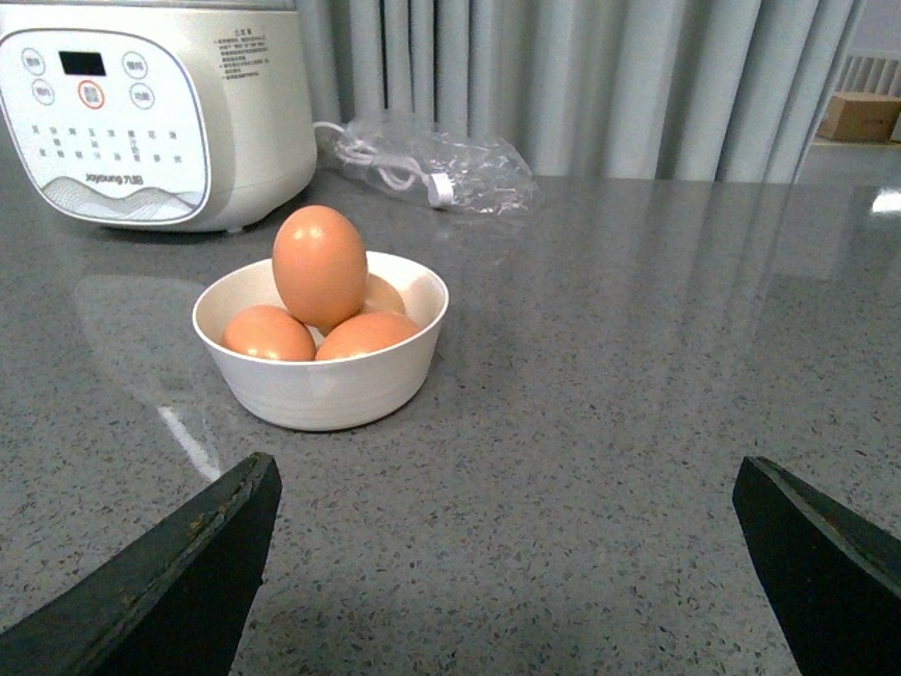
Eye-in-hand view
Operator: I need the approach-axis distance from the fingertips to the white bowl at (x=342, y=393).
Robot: To be level with the white bowl, the gripper must still advance 11.7cm.
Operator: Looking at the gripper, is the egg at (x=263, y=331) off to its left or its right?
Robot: Relative to the gripper, the egg at (x=263, y=331) is on the left.
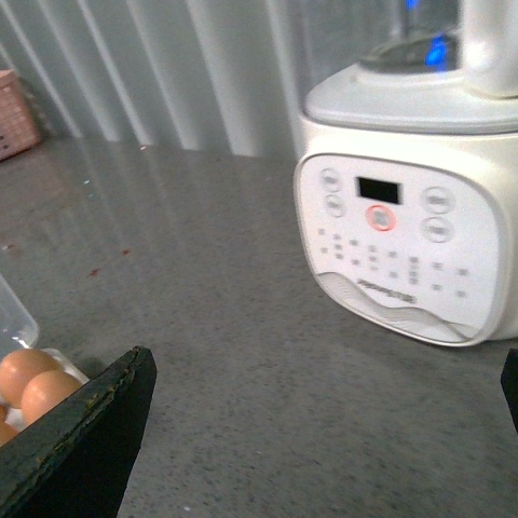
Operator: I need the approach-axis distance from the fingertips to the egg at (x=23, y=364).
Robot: To be level with the egg at (x=23, y=364), the gripper must still advance 15.5cm.
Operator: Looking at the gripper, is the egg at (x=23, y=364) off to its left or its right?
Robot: Relative to the gripper, the egg at (x=23, y=364) is on the left.
